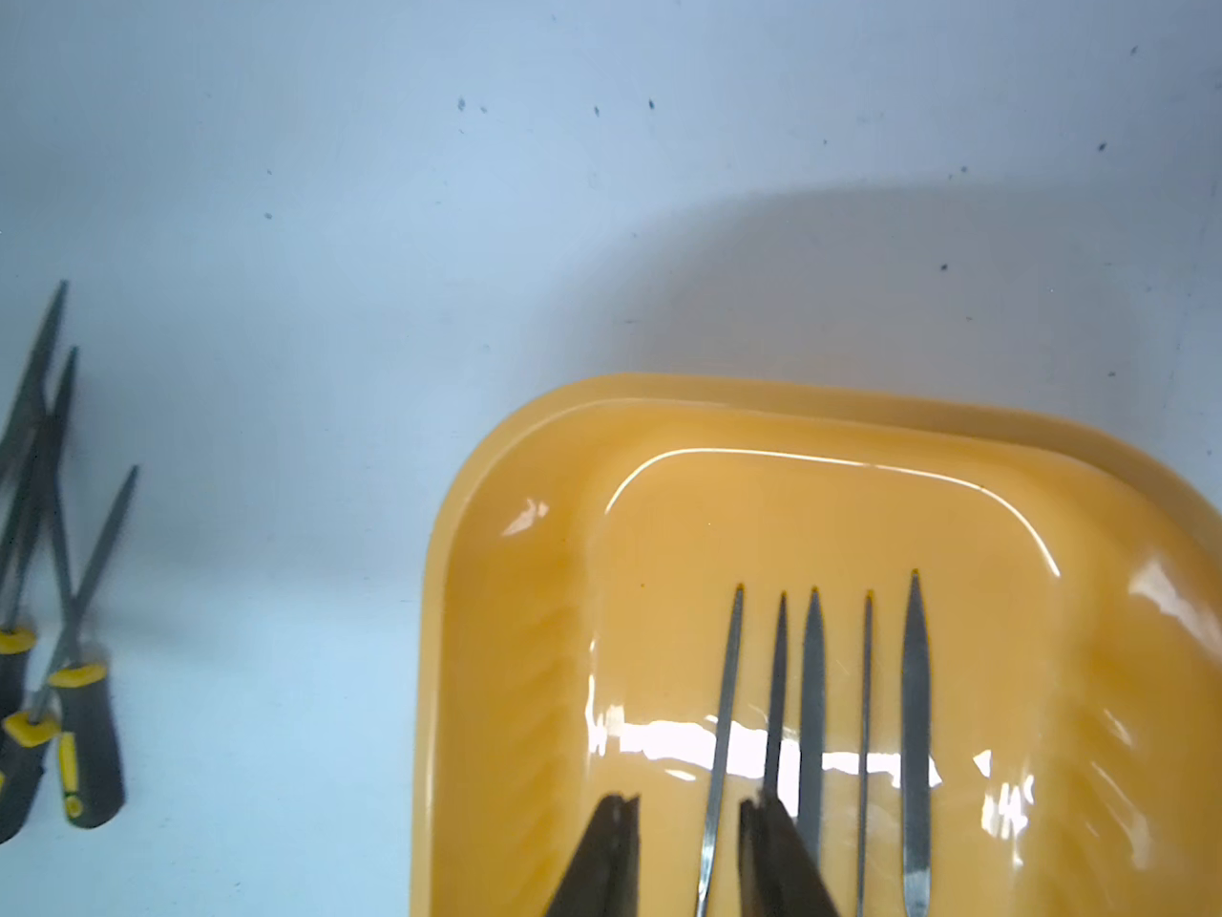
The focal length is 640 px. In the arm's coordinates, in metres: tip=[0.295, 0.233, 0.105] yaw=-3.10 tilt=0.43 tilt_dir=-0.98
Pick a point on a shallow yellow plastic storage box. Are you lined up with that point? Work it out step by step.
Shallow yellow plastic storage box: pixel (643, 495)
Spot straight below the gripper: (757, 614)
Error right in the picture ≈ -0.035 m
Error up in the picture ≈ 0.032 m
Picture right, in the arm's axes = (cos(yaw), sin(yaw)) = (cos(-3.10), sin(-3.10)) = (-0.999, -0.042)
Picture up, in the arm's axes = (-sin(yaw), cos(yaw)) = (0.042, -0.999)
Move = error right × picture right + error up × picture up = -0.035 × (-0.999, -0.042) + 0.032 × (0.042, -0.999) = (0.036, -0.030) m
New position = tip + move = (0.295, 0.233) + (0.036, -0.030) = (0.331, 0.203) m
Length of the move = √(0.036² + (-0.030)²) = 0.047 m
Lined up (within 0.02 m)? 0.047 ≥ 0.02, so no
